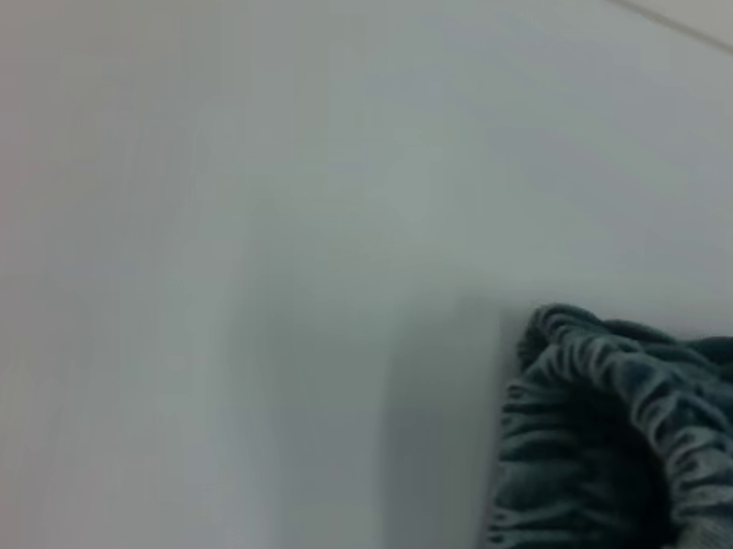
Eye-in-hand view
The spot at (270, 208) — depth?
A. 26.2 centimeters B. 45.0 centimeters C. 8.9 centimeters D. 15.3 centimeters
A
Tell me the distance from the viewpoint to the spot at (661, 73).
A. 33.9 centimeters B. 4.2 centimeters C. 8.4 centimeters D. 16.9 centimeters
A
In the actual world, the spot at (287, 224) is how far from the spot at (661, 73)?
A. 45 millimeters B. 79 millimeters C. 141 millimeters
C
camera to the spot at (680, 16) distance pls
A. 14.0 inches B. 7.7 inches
A
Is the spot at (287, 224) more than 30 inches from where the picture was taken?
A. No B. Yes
A
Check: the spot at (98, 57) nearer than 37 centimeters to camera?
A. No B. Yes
B
